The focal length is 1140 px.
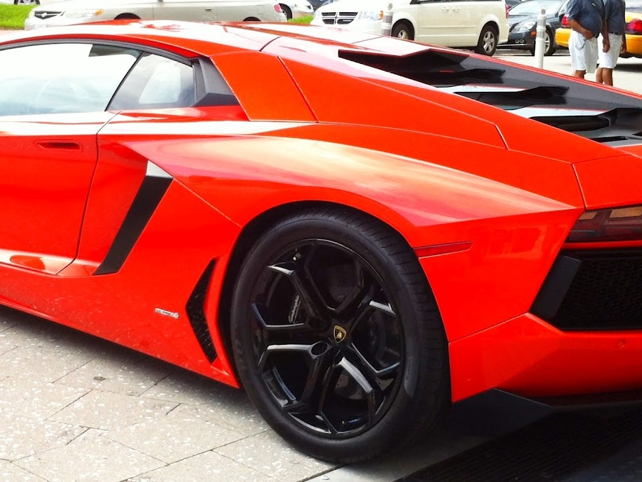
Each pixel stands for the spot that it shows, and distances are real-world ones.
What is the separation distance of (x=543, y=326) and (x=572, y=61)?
33.2 ft

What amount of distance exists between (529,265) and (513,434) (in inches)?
32.5

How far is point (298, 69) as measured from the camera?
3.25 m

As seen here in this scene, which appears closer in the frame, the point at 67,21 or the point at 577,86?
the point at 577,86

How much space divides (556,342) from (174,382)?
1.45 meters

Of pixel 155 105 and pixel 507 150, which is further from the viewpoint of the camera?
pixel 155 105

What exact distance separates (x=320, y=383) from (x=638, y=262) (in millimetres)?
875

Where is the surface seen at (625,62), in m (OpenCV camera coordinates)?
(5.71, -3.34, 21.47)

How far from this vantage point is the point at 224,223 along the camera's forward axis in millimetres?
3073

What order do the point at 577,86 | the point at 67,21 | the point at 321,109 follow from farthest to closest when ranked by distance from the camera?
the point at 67,21
the point at 577,86
the point at 321,109

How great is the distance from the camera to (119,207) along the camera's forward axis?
3359 millimetres

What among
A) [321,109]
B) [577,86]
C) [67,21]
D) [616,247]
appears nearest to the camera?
[616,247]

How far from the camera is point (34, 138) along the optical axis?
363cm

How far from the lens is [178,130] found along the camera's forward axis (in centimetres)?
328

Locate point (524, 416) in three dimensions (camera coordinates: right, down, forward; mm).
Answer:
(557, 480, 3132)

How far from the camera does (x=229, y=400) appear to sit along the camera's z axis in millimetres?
3472

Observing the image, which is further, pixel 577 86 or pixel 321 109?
pixel 577 86

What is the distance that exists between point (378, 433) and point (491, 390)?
31cm

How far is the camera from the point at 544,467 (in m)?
3.03

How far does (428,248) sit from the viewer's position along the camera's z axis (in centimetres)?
267

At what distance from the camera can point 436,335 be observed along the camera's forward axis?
2.70m

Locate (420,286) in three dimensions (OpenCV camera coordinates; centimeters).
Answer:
(24, 11, 270)

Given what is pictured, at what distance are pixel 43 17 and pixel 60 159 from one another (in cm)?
1590
